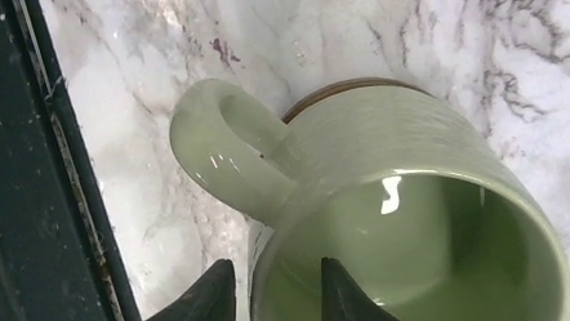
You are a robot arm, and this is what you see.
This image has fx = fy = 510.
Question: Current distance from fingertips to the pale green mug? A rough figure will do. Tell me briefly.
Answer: I'd put it at 8 cm.

